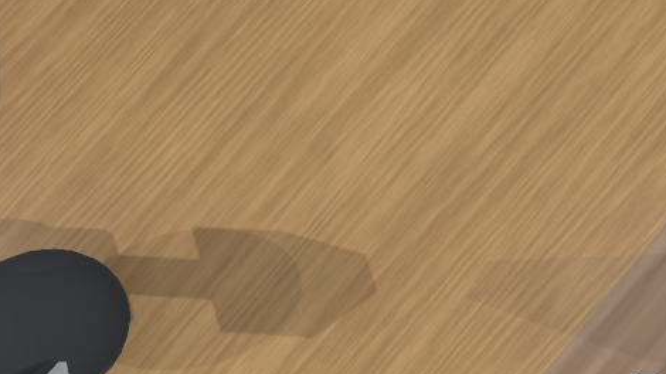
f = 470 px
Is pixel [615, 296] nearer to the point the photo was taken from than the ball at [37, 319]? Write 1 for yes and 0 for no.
0
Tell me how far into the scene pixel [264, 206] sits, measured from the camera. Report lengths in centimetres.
15.5 centimetres.
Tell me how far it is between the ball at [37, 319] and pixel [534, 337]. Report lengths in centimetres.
13.5 centimetres.
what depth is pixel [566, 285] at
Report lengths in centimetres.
14.1 centimetres.
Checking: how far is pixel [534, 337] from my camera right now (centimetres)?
14.0 centimetres.
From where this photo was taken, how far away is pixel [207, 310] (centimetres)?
15.3 centimetres.
